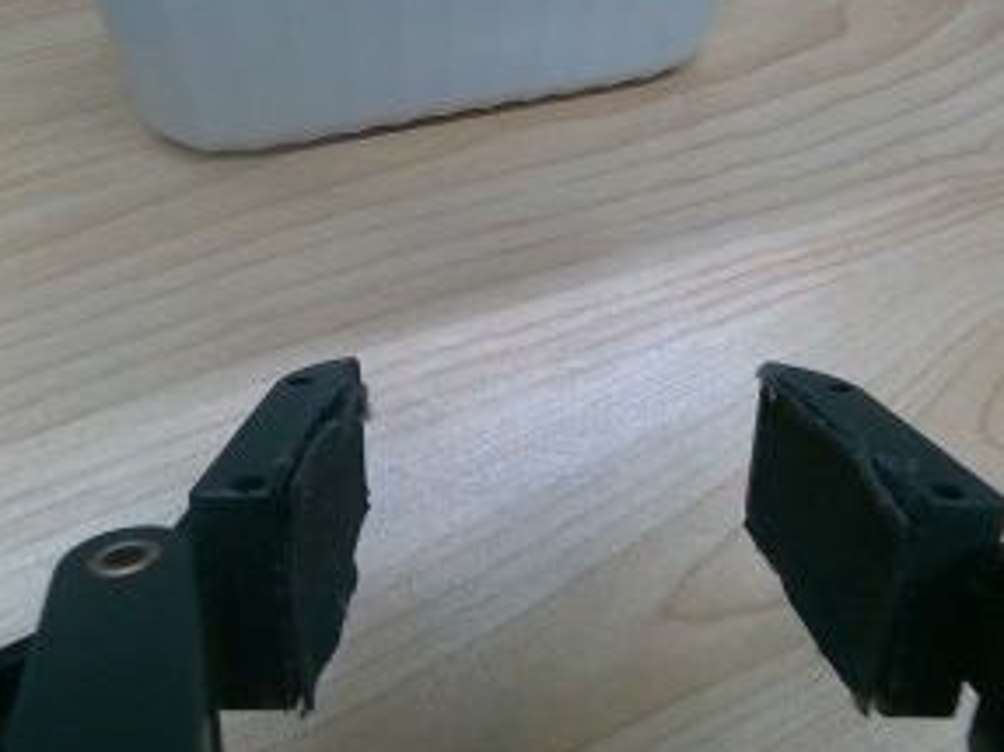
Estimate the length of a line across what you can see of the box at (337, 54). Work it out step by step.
Physical span ≈ 13.3 cm
Edge pixels: (124, 54), (694, 54)
Span in pixels = 694 - 124 = 570 px
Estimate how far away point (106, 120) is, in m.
0.17
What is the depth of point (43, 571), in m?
0.12
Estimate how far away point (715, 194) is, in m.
0.18
